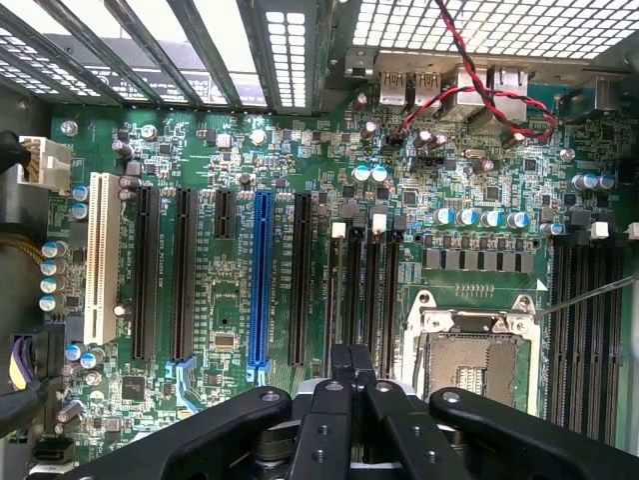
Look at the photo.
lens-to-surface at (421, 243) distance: 215 millimeters
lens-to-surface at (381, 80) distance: 198 millimeters
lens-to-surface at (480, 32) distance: 159 millimeters
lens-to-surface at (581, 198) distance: 218 millimeters
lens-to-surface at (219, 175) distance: 212 millimeters
